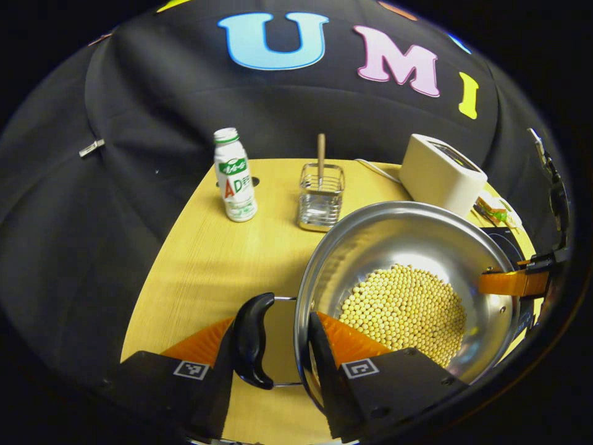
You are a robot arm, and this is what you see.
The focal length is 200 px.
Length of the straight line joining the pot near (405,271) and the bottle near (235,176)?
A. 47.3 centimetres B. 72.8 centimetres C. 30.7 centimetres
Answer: C. 30.7 centimetres
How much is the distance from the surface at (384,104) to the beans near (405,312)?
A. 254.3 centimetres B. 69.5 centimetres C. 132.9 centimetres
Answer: B. 69.5 centimetres
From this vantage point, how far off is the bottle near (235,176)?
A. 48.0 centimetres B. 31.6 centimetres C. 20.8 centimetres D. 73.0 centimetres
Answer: B. 31.6 centimetres
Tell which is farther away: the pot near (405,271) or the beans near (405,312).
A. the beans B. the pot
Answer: B. the pot
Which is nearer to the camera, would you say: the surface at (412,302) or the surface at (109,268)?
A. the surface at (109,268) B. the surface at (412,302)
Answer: B. the surface at (412,302)
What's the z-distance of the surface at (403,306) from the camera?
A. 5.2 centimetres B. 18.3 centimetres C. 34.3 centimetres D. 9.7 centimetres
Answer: B. 18.3 centimetres
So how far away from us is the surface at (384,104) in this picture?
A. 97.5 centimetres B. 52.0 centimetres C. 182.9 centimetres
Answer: B. 52.0 centimetres
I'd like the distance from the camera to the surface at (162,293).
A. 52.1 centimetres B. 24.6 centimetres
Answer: B. 24.6 centimetres
